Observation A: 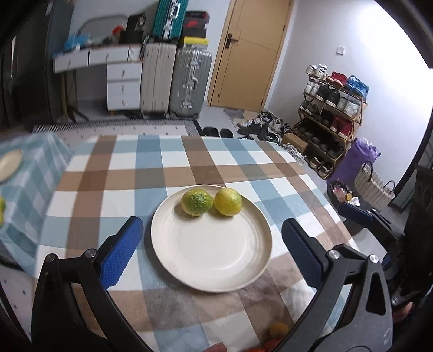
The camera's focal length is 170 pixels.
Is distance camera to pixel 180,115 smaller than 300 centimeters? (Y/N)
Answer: Y
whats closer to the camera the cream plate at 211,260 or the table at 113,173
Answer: the cream plate
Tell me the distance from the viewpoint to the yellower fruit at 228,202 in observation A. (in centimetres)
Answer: 26.7 centimeters
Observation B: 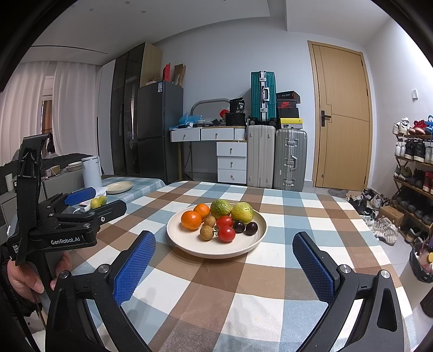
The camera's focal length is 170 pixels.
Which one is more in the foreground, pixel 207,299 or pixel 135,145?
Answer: pixel 207,299
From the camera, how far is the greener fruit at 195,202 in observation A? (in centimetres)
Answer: 25.1 centimeters
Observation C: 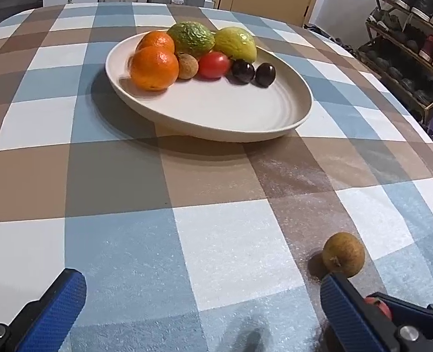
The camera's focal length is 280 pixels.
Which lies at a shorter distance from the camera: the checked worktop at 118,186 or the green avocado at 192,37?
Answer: the checked worktop
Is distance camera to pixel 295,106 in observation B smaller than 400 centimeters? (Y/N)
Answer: Y
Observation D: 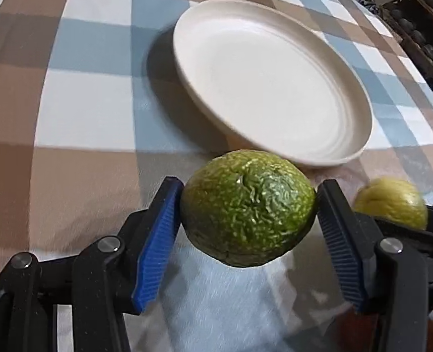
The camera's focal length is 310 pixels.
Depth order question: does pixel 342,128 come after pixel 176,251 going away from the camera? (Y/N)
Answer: Y
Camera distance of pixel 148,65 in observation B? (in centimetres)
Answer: 187.6 centimeters
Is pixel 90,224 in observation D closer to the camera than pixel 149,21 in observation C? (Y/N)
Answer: Y
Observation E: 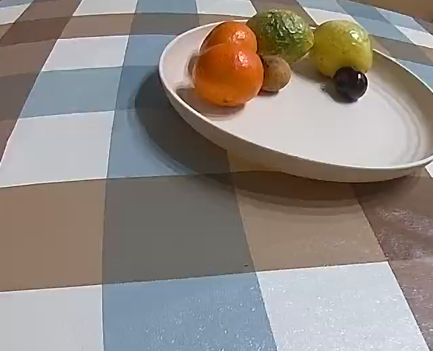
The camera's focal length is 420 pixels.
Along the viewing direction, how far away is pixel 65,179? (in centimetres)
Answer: 20.2 centimeters
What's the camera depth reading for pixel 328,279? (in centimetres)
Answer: 16.8 centimeters
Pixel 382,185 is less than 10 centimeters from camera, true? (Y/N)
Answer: N
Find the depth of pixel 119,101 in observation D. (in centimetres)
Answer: 19.2 centimeters
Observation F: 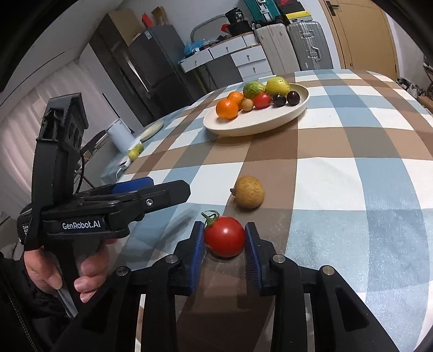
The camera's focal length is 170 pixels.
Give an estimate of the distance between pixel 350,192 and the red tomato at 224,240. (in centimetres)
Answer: 11.0 centimeters
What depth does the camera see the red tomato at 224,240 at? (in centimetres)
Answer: 11.0 centimeters
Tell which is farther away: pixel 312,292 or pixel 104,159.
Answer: pixel 104,159
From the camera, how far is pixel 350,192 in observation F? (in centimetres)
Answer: 11.0 centimeters
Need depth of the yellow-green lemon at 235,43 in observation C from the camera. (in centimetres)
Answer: 27.0 centimeters
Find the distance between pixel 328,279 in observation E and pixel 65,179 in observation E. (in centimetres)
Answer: 13.7 centimeters
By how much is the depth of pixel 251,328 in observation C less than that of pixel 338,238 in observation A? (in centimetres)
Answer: 16.2 centimeters
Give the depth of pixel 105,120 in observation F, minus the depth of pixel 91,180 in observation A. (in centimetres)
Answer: 212.2 centimeters
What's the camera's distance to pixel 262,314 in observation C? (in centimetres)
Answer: 13.3 centimeters
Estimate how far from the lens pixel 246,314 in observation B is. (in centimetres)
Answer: 14.9 centimeters
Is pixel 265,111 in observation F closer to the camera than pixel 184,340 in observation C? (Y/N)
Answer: N
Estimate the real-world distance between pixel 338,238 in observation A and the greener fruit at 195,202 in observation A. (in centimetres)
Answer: 34.9 centimeters
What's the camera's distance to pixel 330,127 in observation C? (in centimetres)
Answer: 27.4 centimeters
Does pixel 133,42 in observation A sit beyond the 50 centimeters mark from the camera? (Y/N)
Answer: Y
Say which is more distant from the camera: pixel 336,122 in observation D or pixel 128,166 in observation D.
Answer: pixel 336,122 in observation D
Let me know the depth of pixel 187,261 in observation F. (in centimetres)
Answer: 7.8 centimeters
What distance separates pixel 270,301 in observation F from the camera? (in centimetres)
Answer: 8.7 centimeters
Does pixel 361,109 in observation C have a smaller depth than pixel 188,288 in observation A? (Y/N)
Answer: N
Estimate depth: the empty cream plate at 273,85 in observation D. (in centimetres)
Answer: 25.3 centimeters
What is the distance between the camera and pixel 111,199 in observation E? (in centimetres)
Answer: 19.4 centimeters
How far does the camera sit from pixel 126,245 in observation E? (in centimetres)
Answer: 17.4 centimeters
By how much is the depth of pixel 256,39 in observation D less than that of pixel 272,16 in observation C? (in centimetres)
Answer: 189.5 centimeters
